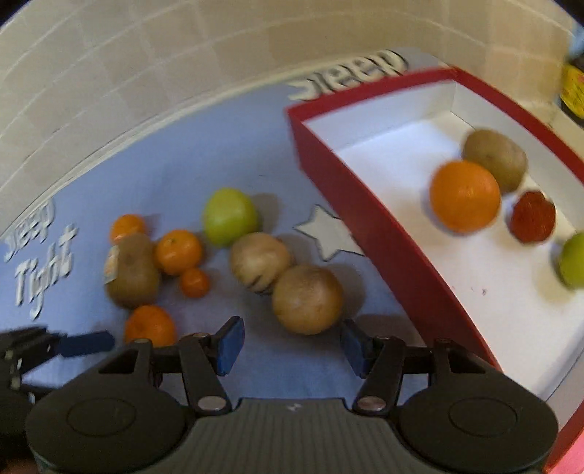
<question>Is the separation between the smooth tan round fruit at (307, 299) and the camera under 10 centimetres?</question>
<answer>Nope.</answer>
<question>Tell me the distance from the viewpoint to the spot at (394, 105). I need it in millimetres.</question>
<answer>232 millimetres.</answer>
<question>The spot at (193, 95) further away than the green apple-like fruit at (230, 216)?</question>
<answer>Yep.</answer>
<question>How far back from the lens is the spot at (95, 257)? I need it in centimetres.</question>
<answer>24.4 centimetres.</answer>
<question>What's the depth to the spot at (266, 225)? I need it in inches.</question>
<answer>8.8 inches.</answer>
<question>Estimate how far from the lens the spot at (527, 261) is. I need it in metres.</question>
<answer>0.161 metres.</answer>
